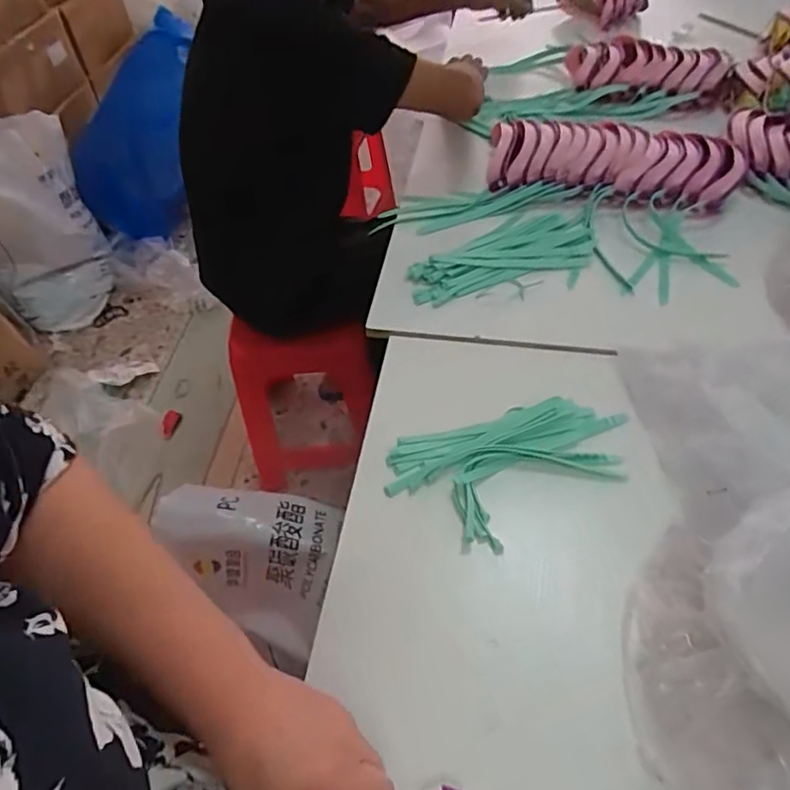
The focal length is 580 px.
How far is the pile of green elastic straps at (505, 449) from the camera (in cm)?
59.5
